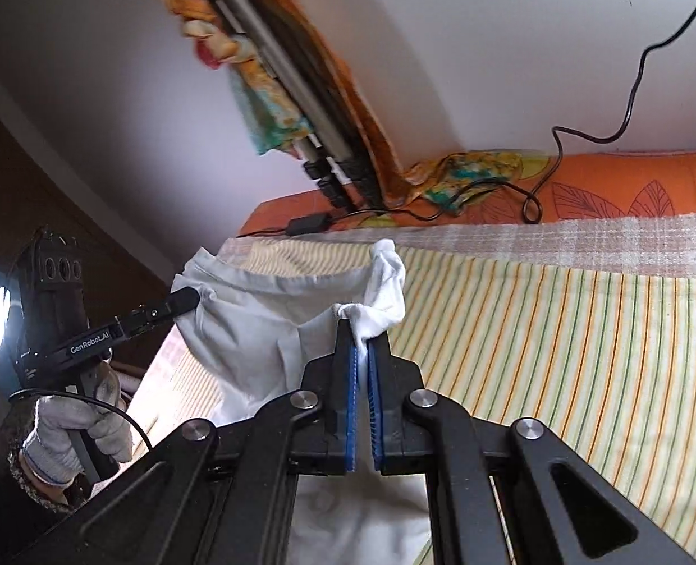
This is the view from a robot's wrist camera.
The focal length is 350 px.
The orange leaf-print sheet located at x=650, y=192 is at a depth of 18.2 centimetres.
The front-to-back separation from the surface at x=602, y=353 back to the surface at x=542, y=311 is 3.7 centimetres.
Of the surface at x=619, y=163 and the checked beige blanket located at x=633, y=242, nearest the camera position is the checked beige blanket located at x=633, y=242.
The depth of the surface at x=548, y=399 is 16.5 centimetres.
